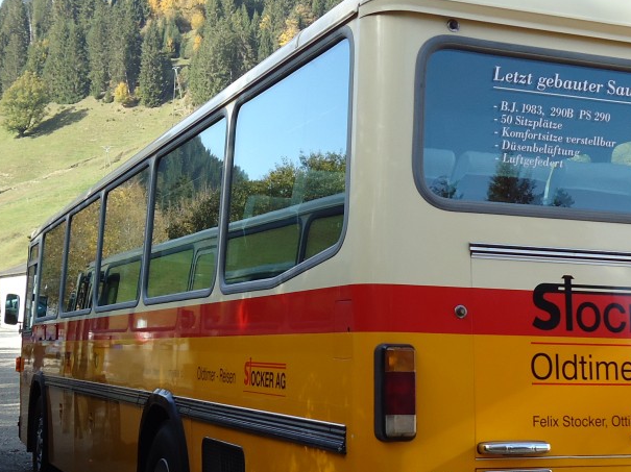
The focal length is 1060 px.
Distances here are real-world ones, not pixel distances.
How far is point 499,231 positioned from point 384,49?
0.83 m

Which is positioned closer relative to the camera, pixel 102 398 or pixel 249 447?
pixel 249 447

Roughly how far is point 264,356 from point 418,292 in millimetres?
1067

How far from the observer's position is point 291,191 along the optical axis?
475cm

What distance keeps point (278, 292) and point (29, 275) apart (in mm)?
8632

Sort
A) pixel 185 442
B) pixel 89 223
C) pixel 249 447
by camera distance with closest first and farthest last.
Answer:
pixel 249 447 → pixel 185 442 → pixel 89 223

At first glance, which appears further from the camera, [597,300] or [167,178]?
[167,178]

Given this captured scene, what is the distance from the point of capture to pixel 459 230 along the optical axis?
4.03m

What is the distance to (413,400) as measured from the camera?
150 inches

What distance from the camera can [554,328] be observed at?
4.09m

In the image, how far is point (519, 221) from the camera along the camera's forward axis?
413 centimetres

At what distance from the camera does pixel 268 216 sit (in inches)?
196

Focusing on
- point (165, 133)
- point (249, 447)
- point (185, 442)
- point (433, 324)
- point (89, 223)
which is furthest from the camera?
point (89, 223)

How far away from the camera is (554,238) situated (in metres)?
4.17

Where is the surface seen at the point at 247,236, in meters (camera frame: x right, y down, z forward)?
(-0.33, 0.00, 5.18)

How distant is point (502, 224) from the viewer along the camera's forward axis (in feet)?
13.4

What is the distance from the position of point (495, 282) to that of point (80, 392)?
211 inches

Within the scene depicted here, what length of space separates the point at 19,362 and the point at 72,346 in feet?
11.2

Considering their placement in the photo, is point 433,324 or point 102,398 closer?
point 433,324

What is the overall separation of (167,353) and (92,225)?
3.00m

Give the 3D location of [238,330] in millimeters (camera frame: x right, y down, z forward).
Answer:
(-364, 451, 5053)

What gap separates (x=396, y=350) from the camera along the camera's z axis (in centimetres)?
383

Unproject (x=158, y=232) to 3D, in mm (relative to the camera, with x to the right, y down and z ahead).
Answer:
(-992, -17, 6812)
